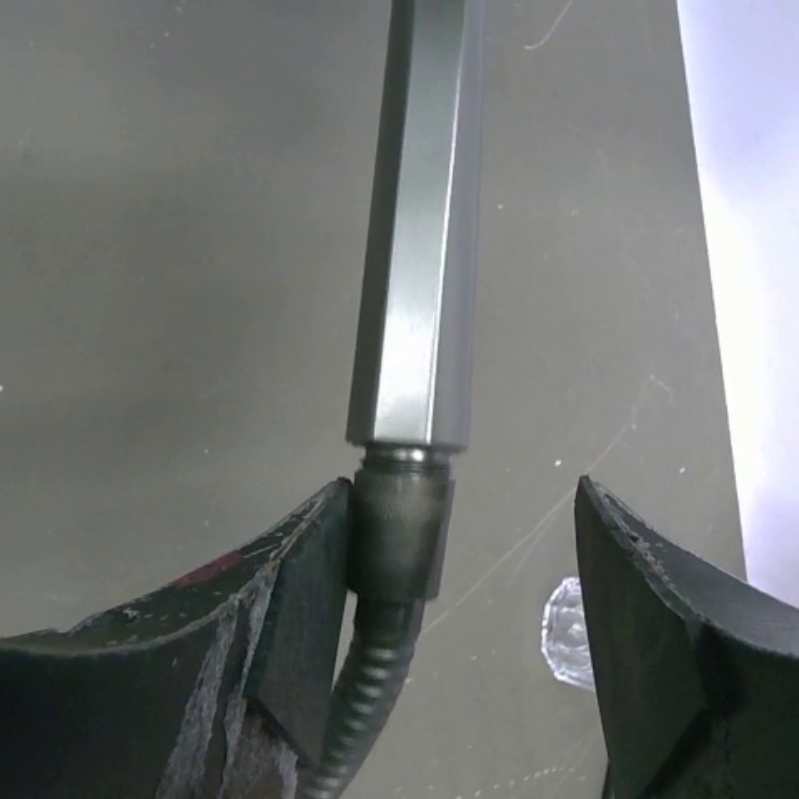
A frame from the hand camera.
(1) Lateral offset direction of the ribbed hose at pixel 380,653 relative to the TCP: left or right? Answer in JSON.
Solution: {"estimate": "left"}
